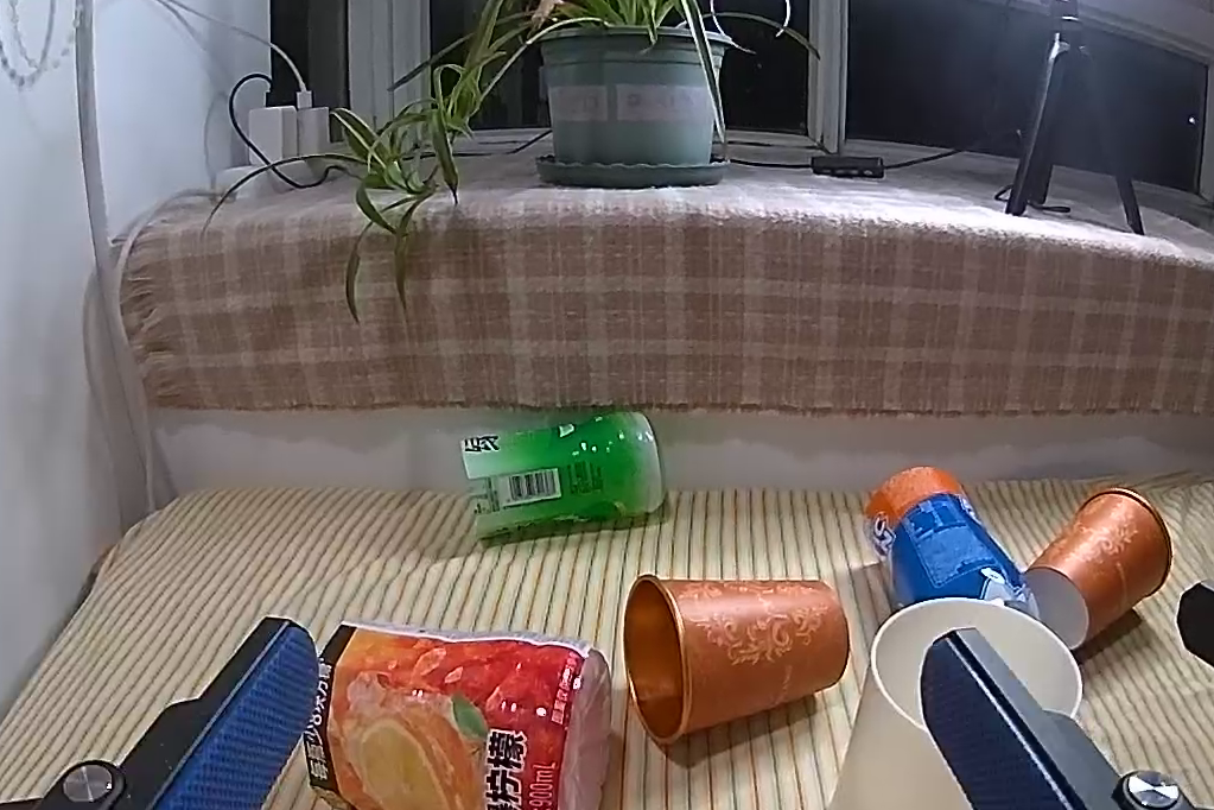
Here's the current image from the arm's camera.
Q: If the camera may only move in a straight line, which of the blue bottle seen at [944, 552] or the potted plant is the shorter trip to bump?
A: The blue bottle
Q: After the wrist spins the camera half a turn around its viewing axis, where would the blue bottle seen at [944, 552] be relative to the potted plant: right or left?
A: Left
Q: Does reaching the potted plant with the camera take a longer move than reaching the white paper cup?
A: Yes
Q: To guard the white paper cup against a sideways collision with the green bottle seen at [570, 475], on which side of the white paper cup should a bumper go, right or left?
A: Left
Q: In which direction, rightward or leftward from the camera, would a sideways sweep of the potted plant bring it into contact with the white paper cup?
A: Rightward
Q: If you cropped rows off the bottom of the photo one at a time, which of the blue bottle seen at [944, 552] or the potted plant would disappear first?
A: The blue bottle
